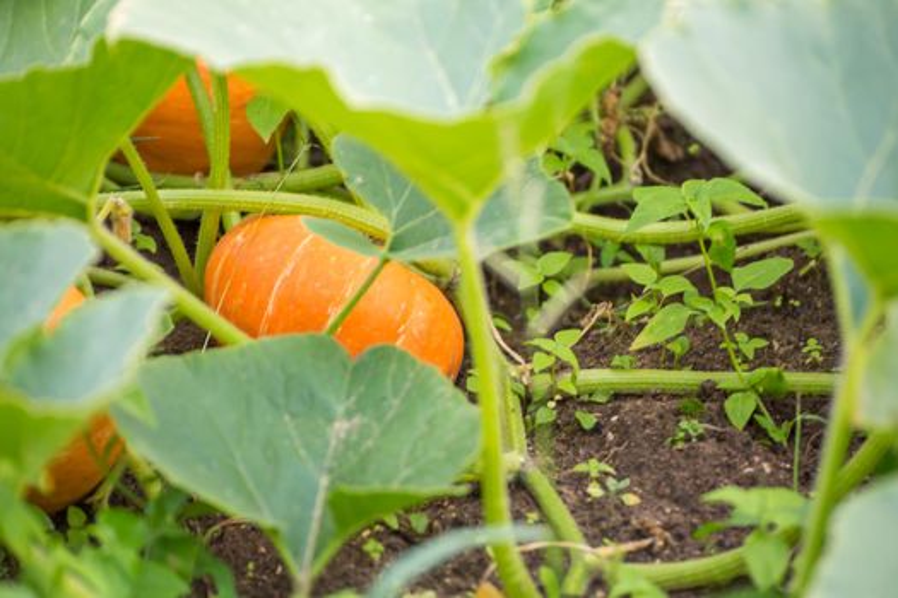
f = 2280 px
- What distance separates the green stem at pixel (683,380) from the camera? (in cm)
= 201.8
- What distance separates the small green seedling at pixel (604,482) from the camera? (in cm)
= 190.7
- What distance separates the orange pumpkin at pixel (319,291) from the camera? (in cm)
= 202.5
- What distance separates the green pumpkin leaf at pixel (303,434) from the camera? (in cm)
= 168.1
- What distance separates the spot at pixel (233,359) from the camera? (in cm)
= 168.7
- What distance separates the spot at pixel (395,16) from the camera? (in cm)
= 163.7
